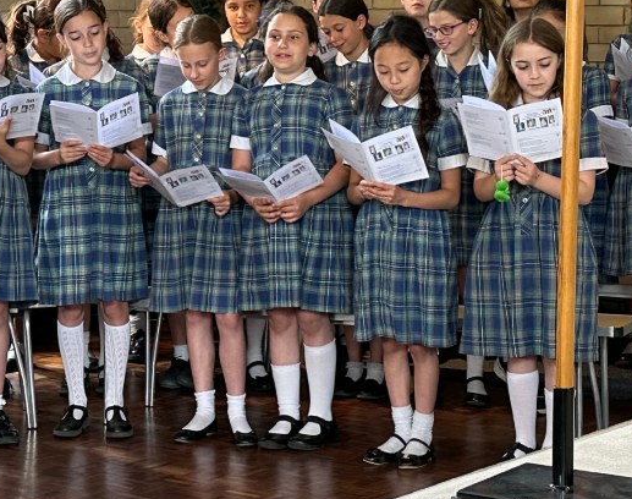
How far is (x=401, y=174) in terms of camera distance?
506cm

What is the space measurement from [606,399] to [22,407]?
7.10 ft

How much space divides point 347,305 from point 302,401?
1.14 m

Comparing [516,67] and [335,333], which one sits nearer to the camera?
[516,67]

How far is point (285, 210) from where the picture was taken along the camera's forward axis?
5.37m

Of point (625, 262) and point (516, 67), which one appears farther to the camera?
point (625, 262)

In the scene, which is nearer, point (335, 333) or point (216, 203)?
point (216, 203)

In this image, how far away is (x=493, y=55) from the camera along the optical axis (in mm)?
5971

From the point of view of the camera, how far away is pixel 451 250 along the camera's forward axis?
17.3 ft

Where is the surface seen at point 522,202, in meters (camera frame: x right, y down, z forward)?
(0.62, -0.14, 5.12)

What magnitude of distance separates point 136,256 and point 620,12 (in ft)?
10.3

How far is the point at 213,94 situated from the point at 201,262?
562 millimetres

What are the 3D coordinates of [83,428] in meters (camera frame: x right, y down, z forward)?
(-0.81, 0.62, 5.83)

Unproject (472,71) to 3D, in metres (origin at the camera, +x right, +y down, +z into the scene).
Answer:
(0.54, -0.61, 5.82)

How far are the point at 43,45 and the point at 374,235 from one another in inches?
83.0

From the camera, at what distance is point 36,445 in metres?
5.64

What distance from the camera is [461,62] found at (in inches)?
231

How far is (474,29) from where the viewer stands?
19.2 feet

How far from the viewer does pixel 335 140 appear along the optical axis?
5141 millimetres

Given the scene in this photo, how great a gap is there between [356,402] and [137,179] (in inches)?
52.7

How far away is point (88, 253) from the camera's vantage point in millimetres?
5637
